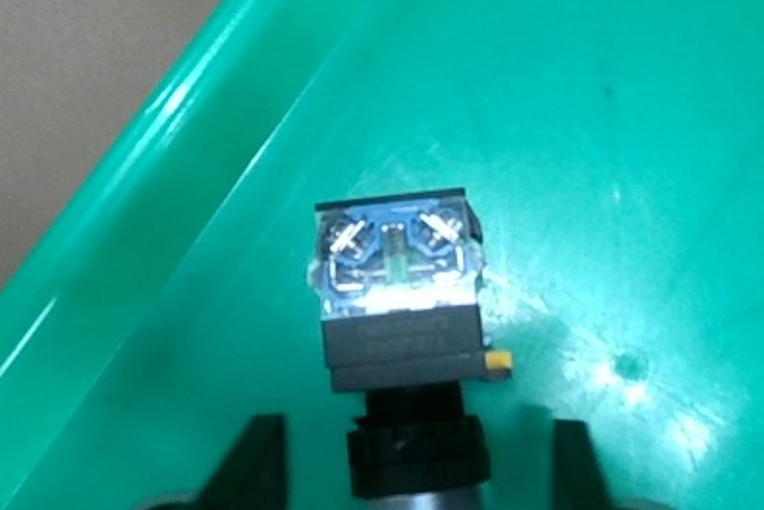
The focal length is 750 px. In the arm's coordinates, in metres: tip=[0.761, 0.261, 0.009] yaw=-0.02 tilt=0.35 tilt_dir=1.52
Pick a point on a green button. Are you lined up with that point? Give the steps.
Green button: pixel (398, 356)
Where the gripper would land: (422, 458)
Error right in the picture ≈ -0.004 m
Error up in the picture ≈ 0.022 m
Picture right, in the arm's axes = (cos(yaw), sin(yaw)) = (cos(-0.02), sin(-0.02)) = (1.000, -0.020)
Picture up, in the arm's axes = (-sin(yaw), cos(yaw)) = (0.020, 1.000)
Move = error right × picture right + error up × picture up = -0.004 × (1.000, -0.020) + 0.022 × (0.020, 1.000) = (-0.004, 0.022) m
Goal = tip + move = (0.761, 0.261) + (-0.004, 0.022) = (0.757, 0.283) m
Length of the move = √((-0.004)² + 0.022²) = 0.022 m
Lined up (within 0.02 m)? 0.022 ≥ 0.02, so no
